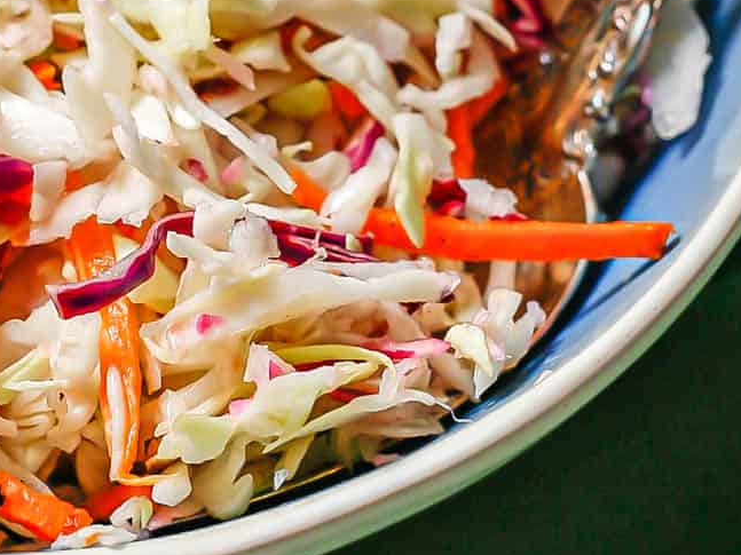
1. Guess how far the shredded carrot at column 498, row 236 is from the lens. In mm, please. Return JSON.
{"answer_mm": 361}
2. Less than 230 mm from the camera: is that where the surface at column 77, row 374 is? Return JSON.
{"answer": false}
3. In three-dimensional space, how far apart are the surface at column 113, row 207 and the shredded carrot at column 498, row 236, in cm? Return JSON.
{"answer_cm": 4.8}
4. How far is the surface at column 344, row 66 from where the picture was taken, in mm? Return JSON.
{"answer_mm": 373}
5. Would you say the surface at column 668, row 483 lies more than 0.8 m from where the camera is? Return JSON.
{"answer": false}
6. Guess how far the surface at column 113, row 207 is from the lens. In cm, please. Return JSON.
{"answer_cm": 35.8}
